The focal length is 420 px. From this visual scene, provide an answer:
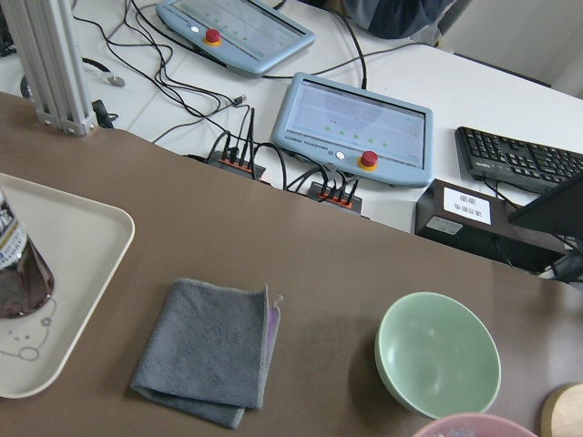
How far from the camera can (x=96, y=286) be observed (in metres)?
0.465

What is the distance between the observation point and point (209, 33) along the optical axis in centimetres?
90.0

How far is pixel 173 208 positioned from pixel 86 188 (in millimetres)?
112

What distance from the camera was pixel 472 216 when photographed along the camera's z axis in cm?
67.1

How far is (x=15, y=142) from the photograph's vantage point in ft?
1.819

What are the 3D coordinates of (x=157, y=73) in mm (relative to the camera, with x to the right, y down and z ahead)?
(-272, -289, 845)

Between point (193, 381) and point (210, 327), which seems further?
point (210, 327)

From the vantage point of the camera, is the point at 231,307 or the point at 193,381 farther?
the point at 231,307

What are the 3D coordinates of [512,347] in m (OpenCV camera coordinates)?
(0.275, 0.163, 0.527)

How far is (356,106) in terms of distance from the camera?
85.2cm

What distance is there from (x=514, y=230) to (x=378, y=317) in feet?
1.021

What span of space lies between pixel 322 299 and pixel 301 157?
1.051ft

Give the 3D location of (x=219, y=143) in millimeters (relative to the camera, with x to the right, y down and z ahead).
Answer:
(-135, -136, 776)

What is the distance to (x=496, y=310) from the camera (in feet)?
1.816

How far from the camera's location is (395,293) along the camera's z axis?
0.538 metres

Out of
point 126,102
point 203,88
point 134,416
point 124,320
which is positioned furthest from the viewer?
point 203,88

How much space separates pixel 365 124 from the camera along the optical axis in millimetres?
823

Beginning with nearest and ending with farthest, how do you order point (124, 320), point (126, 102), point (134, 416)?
1. point (134, 416)
2. point (124, 320)
3. point (126, 102)

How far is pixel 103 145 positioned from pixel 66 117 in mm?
55

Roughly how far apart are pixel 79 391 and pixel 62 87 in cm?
34.4

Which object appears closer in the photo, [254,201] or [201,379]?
[201,379]

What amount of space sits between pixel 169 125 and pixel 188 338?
458mm

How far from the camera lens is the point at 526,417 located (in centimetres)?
47.7
